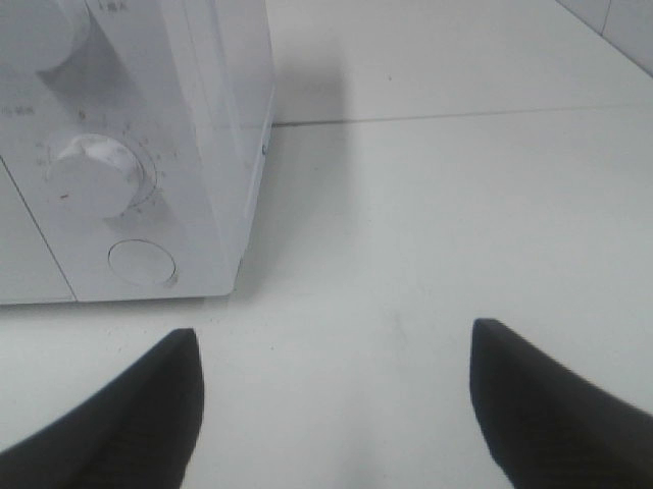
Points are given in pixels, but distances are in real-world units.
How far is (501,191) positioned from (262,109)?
210 millimetres

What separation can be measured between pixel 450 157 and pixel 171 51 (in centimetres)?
30.4

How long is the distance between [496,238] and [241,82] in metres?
0.209

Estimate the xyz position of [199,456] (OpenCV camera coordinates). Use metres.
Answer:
(-0.059, 0.108, 0.240)

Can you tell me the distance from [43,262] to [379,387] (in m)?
0.195

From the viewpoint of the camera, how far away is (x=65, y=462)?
0.217 feet

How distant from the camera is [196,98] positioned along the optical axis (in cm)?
23.7

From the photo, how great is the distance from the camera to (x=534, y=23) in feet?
2.496

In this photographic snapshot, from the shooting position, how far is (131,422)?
0.080 meters

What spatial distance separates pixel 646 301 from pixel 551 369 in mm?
270

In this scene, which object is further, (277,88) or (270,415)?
(277,88)

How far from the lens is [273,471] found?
0.234 m

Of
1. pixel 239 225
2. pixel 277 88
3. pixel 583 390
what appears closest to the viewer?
pixel 583 390

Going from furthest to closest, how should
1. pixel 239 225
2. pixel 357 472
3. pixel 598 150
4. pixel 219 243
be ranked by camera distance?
pixel 598 150 > pixel 239 225 > pixel 219 243 > pixel 357 472

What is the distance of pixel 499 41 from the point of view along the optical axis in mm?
704

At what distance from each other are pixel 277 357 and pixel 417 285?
0.103 meters

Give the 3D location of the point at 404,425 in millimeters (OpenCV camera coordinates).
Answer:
(38, 98, 251)

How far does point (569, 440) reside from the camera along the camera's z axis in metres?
0.078

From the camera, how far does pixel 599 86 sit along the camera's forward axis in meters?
0.577

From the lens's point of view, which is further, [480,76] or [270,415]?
[480,76]

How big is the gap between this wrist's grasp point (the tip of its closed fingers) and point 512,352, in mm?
38

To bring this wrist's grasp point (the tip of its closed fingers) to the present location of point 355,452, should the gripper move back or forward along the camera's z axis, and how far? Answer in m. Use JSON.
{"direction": "forward", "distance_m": 0.124}

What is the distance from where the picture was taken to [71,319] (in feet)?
1.027

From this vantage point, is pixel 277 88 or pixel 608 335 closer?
pixel 608 335

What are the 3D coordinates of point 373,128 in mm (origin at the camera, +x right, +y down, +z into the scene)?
(47, -96, 505)

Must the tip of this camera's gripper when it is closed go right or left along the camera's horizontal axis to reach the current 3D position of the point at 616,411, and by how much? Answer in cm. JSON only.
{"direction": "right", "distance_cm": 4.0}

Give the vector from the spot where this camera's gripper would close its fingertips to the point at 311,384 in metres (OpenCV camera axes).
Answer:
(-0.013, 0.045, 0.154)
